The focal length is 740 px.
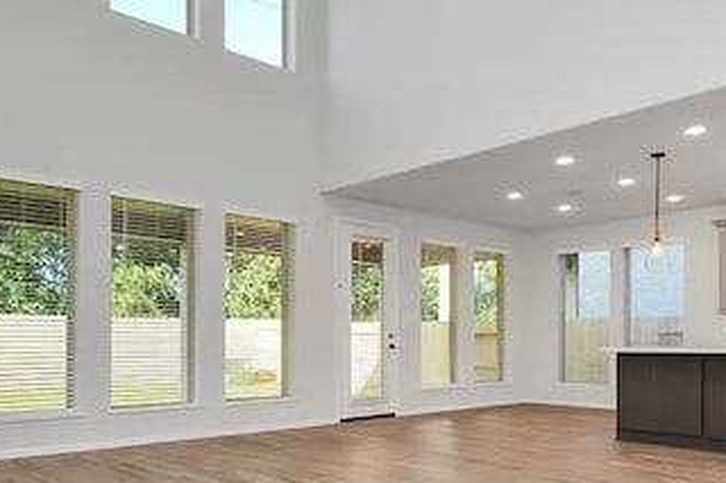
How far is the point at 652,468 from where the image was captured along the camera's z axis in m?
5.01

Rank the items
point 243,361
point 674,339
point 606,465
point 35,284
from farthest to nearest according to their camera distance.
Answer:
point 674,339 → point 243,361 → point 35,284 → point 606,465

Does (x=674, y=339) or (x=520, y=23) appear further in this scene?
(x=674, y=339)

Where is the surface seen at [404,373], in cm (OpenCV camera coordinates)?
(52, 162, 888)

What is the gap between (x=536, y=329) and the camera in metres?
10.4

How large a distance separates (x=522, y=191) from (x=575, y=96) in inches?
94.8

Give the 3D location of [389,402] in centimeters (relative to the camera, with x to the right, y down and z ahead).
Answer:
(32, 194, 867)

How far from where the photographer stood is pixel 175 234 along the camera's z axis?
7.14m

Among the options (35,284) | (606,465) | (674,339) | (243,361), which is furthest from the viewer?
(674,339)

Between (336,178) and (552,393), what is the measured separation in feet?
14.8

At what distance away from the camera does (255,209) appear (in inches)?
303

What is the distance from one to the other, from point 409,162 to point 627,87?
2.36 meters

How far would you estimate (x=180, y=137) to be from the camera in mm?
7226

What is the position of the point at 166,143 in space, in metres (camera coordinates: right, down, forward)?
(-1.80, -0.87, 7.12)

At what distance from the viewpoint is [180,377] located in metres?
7.03

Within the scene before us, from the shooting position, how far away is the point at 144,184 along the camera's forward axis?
6.90 meters

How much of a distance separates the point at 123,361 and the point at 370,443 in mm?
2318

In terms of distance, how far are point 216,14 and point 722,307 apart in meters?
6.27

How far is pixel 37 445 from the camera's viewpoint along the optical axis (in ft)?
19.5

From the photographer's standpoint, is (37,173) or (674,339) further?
(674,339)

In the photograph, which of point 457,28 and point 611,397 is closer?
point 457,28

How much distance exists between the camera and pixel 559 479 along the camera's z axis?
4.63 m

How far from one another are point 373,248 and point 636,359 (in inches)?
140
